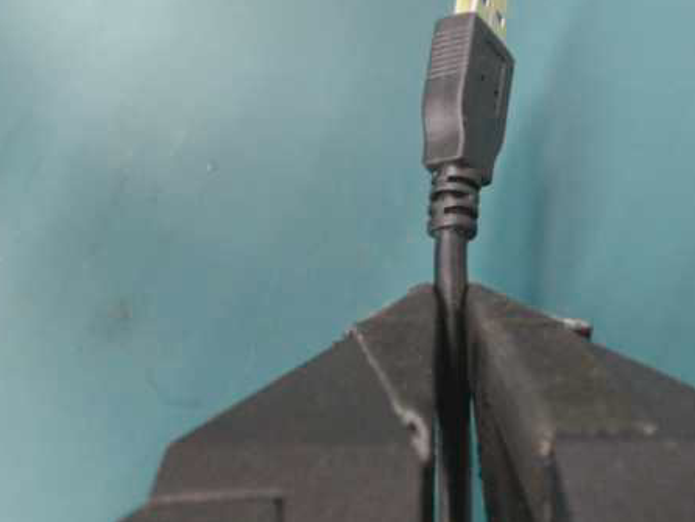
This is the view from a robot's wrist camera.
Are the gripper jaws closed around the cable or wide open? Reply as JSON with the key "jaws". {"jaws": "closed around the cable"}
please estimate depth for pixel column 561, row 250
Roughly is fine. around 20 centimetres
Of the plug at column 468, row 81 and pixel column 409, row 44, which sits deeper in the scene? pixel column 409, row 44
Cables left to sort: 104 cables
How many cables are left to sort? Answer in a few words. 104 cables
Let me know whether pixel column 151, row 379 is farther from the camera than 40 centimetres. nope
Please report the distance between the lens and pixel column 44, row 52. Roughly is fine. around 20 centimetres
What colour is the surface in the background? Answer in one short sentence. The surface is teal blue.
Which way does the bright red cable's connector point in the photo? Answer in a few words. The cable is black; it points up.
